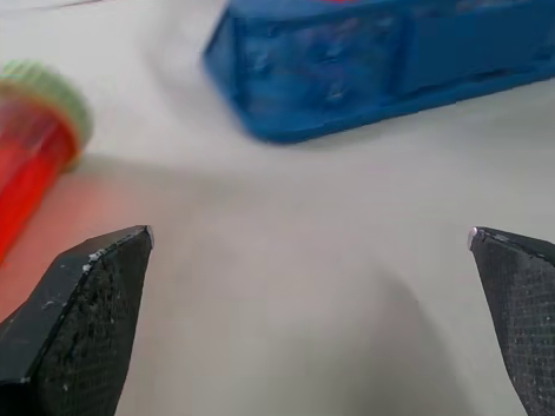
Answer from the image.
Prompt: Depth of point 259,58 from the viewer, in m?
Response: About 0.184 m.

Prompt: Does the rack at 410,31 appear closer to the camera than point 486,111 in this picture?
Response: Yep.

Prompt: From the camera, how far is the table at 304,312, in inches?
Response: Roughly 4.6 in from the viewpoint.

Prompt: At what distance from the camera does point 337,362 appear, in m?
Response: Looks like 0.107 m.

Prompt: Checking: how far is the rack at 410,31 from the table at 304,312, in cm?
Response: 10.4 cm

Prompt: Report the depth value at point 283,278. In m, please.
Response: Roughly 0.122 m.

